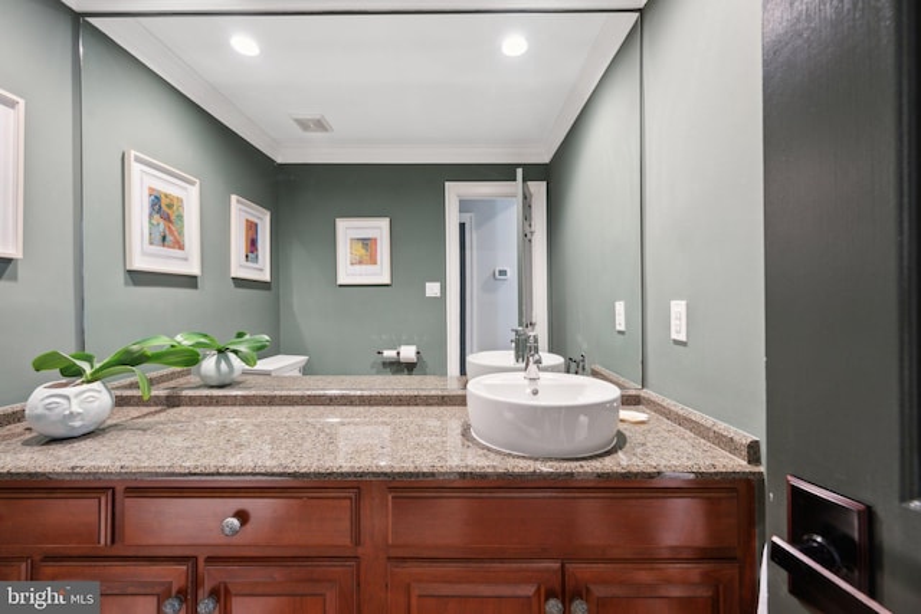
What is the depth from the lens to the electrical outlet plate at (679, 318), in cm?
117.7
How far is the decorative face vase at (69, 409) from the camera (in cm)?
107.3
